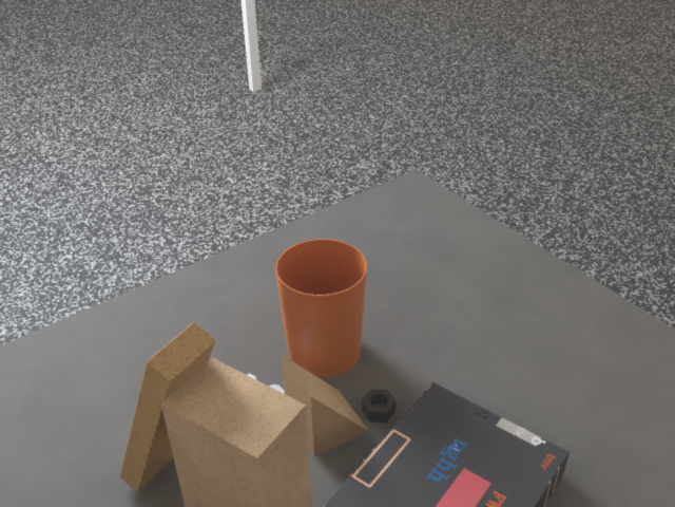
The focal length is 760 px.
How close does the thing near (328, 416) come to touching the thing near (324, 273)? About 2 centimetres
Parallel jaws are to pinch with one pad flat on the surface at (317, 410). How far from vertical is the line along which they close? About 90°
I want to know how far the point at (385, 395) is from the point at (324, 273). About 13 centimetres
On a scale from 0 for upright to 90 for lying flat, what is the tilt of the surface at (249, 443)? About 90°
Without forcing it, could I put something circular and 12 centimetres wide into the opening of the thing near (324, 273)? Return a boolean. False
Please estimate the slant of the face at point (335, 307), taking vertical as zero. About 3°
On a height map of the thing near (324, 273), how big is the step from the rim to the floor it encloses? About 10 centimetres
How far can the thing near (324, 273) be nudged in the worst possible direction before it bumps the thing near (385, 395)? About 4 centimetres
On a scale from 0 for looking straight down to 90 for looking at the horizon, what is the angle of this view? About 53°
